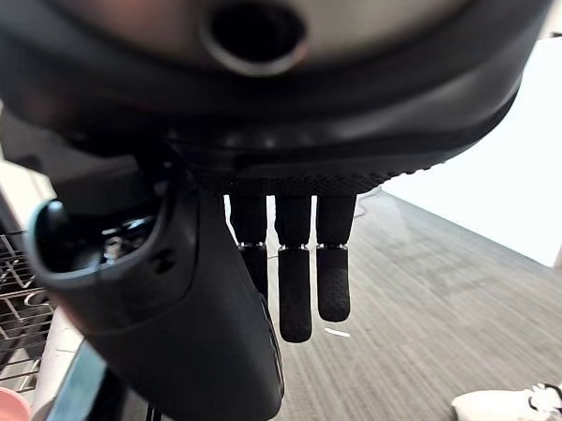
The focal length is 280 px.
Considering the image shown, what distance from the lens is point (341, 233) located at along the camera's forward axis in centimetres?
13.5

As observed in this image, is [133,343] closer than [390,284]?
Yes

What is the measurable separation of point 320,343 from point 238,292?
0.76 m

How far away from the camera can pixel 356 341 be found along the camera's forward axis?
73.8cm

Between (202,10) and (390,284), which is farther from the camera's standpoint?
(390,284)

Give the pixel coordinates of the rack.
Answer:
(3, 302)

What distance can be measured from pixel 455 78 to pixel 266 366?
9.5cm

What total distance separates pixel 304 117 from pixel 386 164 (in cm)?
2.3

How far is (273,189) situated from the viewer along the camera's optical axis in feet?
0.27

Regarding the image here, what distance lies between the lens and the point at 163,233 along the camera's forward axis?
5.6cm

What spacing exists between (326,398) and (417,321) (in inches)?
13.08

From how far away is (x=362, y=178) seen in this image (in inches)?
2.79

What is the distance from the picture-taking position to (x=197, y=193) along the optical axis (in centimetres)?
6.4

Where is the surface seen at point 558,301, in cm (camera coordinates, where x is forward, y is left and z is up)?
(74.3, -74.6, -24.5)

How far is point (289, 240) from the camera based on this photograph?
13.9 centimetres

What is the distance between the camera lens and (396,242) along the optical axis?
1.09m

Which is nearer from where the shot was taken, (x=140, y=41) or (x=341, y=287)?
(x=140, y=41)

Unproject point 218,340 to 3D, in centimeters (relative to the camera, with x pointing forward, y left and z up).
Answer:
(7.7, 1.7, -3.6)
